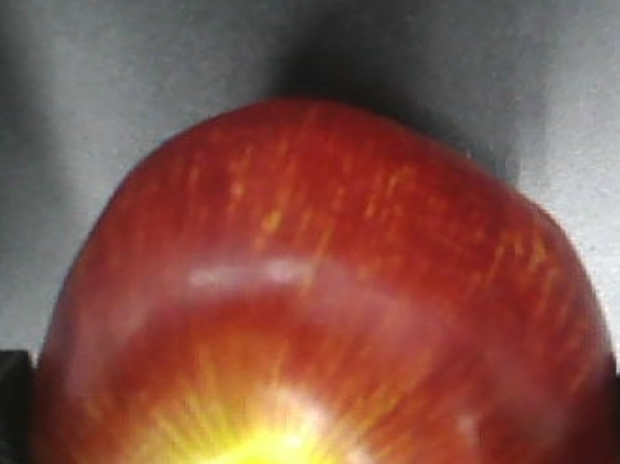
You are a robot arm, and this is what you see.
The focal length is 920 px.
At what distance from the camera does point (23,431) appear in mm?
=> about 114 millimeters
Measure point (304,212) to point (122,116), straight line. Answer in mm.
=> about 87 millimeters
Compare the depth of point (336,348) and point (122,116). Which is farther?
=> point (122,116)
What's the depth to point (304,212) in mm?
=> about 96 millimeters
